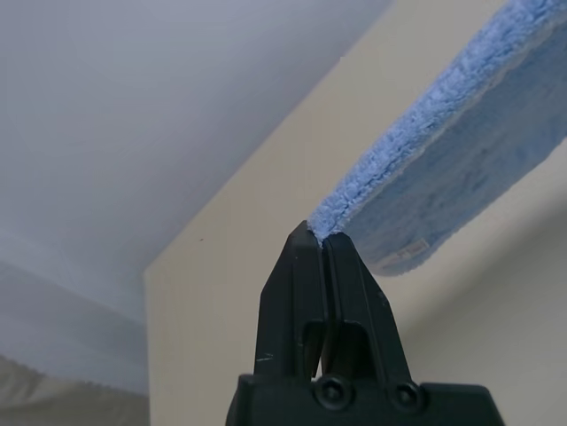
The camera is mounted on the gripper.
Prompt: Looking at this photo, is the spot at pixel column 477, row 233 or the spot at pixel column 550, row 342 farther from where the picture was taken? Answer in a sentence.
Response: My answer is the spot at pixel column 477, row 233.

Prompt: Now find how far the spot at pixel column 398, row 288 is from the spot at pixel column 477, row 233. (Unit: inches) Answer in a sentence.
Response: It comes to 3.9 inches.

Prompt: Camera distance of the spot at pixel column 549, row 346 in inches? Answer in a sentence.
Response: Its depth is about 10.8 inches.

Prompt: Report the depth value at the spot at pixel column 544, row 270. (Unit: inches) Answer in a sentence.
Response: It's roughly 11.9 inches from the lens.

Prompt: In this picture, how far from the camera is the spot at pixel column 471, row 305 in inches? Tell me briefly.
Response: Roughly 12.8 inches from the viewpoint.

